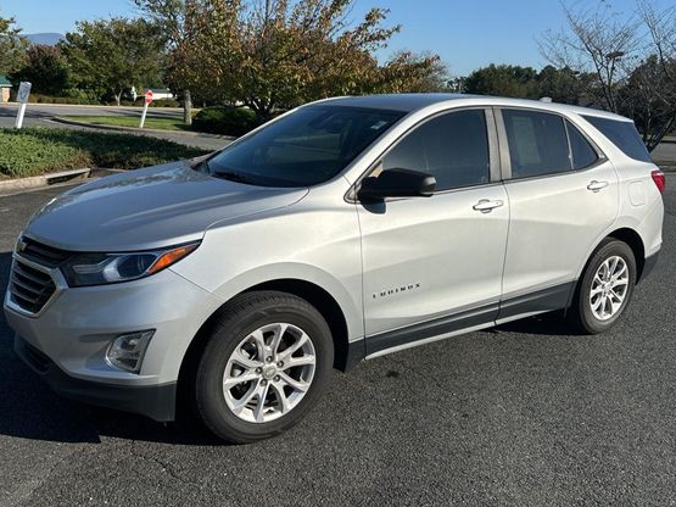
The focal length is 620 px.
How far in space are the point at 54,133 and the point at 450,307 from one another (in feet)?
38.8

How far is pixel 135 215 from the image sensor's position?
119 inches

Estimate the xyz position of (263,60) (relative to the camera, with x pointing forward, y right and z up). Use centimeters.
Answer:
(1358, -162, 422)

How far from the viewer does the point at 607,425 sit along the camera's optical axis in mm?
3381

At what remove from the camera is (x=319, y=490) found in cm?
277

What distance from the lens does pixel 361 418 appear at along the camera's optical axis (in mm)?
3386

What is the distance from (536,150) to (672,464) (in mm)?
2071

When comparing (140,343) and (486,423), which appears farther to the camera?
(486,423)

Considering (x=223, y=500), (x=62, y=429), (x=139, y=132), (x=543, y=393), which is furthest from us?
(x=139, y=132)

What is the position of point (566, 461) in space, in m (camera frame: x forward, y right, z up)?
(3.04, 1.12, -1.02)

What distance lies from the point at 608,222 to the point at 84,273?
11.3 feet

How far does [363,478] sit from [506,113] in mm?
2443

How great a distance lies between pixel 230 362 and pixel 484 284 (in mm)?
1666

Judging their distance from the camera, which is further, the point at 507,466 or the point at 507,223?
the point at 507,223

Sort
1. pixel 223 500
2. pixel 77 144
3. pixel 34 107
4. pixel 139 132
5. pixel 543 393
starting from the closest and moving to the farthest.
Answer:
pixel 223 500
pixel 543 393
pixel 77 144
pixel 139 132
pixel 34 107

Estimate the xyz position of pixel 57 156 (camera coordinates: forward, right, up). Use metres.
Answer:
(10.59, -4.72, 1.63)

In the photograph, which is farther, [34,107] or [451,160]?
[34,107]

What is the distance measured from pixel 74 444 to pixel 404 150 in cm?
228

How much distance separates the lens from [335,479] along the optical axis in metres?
2.85

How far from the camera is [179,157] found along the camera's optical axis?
11723 millimetres

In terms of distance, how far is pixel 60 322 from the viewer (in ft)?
9.12

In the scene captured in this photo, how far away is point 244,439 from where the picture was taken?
3053 mm

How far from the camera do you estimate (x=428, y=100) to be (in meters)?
3.87
